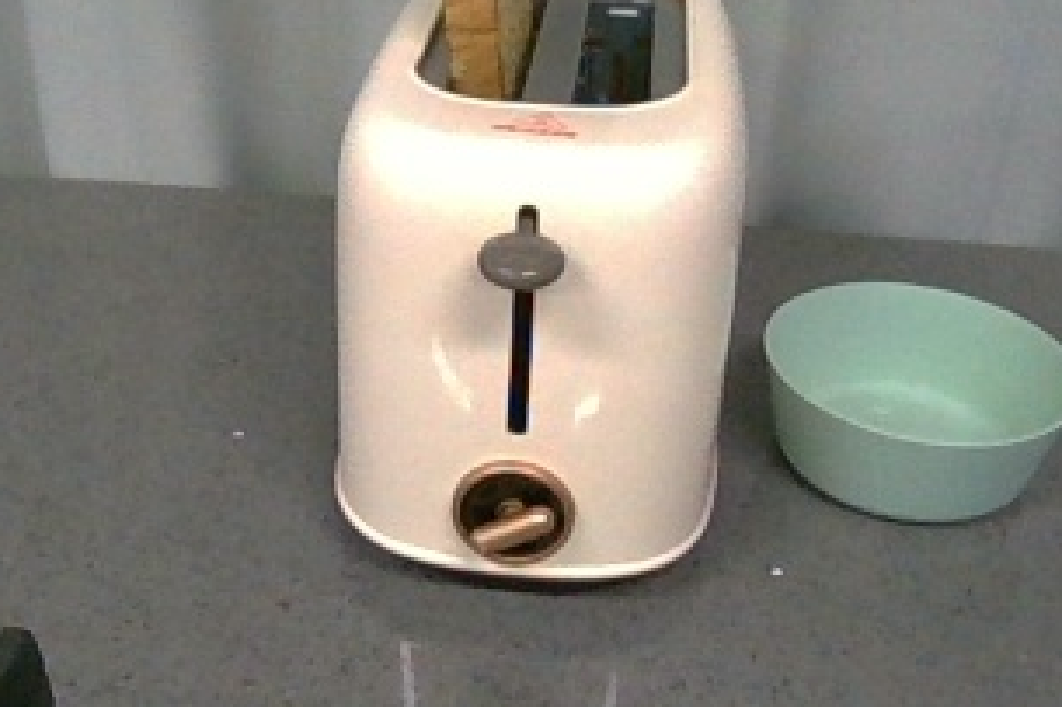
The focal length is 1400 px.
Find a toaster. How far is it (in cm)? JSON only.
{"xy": [544, 238], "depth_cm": 39.0}
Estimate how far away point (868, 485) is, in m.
0.511
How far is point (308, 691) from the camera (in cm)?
43.9
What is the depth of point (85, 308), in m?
0.649
